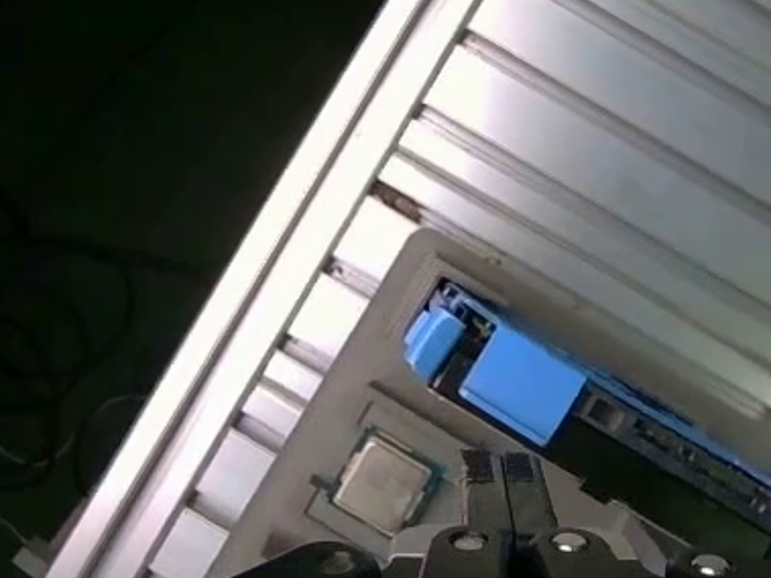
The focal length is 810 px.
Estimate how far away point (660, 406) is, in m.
0.317
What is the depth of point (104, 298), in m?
1.162
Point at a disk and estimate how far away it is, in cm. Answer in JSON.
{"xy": [511, 379], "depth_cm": 20.1}
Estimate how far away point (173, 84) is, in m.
1.174
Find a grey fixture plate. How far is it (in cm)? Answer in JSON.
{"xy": [330, 416], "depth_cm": 34.7}
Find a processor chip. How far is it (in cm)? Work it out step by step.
Location: (383, 477)
Endpoints: (349, 463), (418, 506)
Size in pixels = sqrt((418 - 349)^2 + (506 - 463)^2) = 81 px
Physical size ≈ 3.4 cm
Depth = focal length * physical size / size in pixels = 810 * 3.4 / 81 = 34.0 cm
